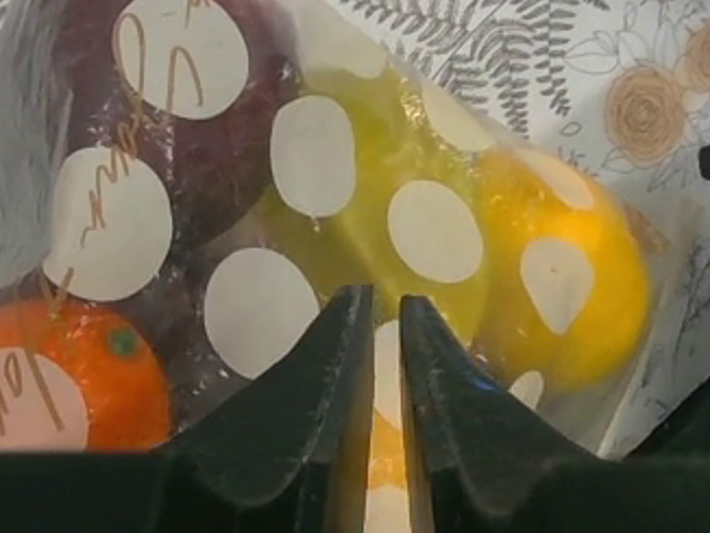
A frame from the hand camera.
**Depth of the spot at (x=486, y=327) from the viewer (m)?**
0.228 meters

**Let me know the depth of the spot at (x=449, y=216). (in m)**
0.226 meters

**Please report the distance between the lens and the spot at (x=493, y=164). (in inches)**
9.4 inches

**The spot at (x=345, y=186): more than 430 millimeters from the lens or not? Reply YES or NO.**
NO

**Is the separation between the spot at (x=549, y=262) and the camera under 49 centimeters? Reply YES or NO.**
YES

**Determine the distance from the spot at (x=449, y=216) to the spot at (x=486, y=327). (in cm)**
3.1 centimeters

